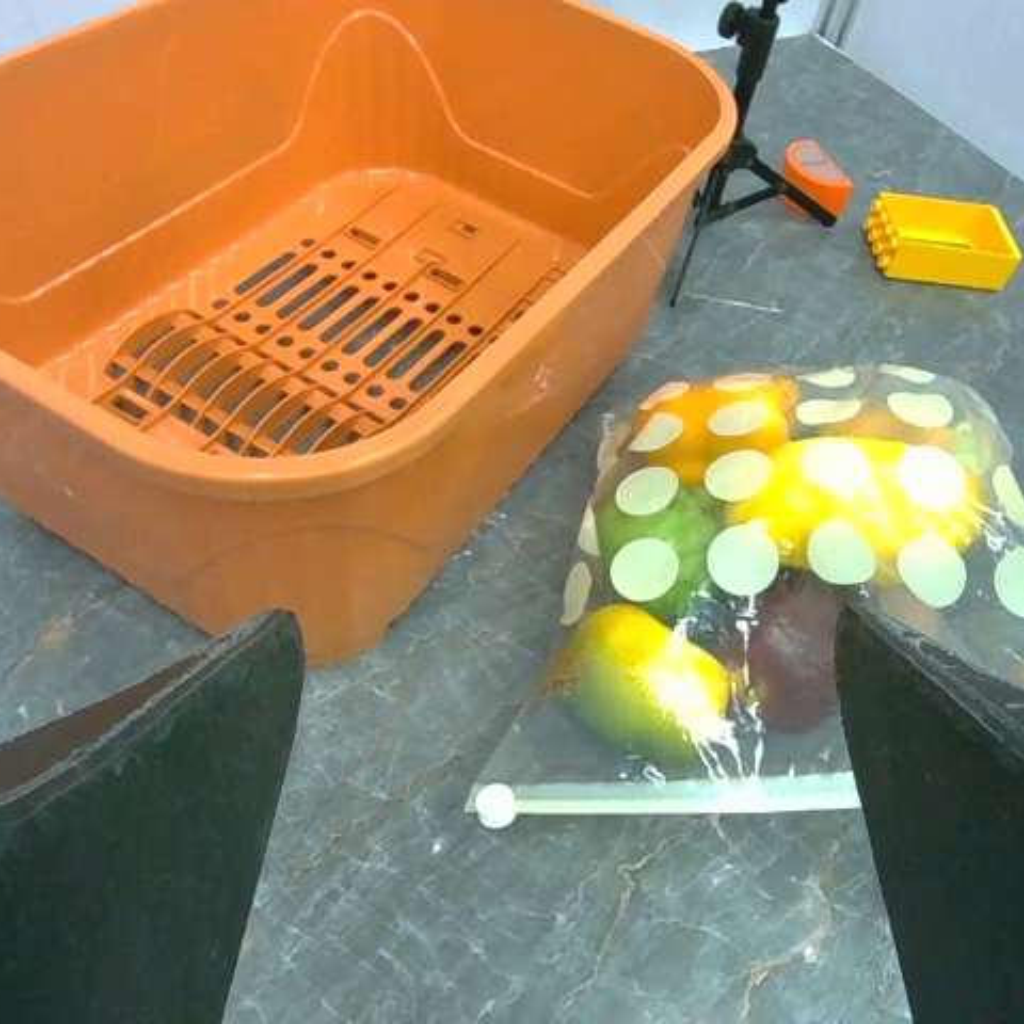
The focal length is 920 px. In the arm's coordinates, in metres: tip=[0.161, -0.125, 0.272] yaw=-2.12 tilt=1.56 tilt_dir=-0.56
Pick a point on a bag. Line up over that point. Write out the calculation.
Bag: at (805, 496)
Spot straight below the gripper: (466, 993)
Gap right in the image ≈ 0.122 m
Gap up in the image ≈ 0.165 m
Image right, in the arm's axes = (cos(yaw), sin(yaw)) = (cos(-2.12), sin(-2.12)) = (-0.522, -0.853)
Image up, in the arm's axes = (-sin(yaw), cos(yaw)) = (0.853, -0.522)
Move = gap right × image right + gap up × image up = 0.122 × (-0.522, -0.853) + 0.165 × (0.853, -0.522) = (0.077, -0.190) m
Target = tip + move = (0.161, -0.125) + (0.077, -0.190) = (0.238, -0.315) m
Length of the move = √(0.077² + (-0.190)²) = 0.205 m
Lined up before moving (within 0.02 m)? 0.205 ≥ 0.02, so no
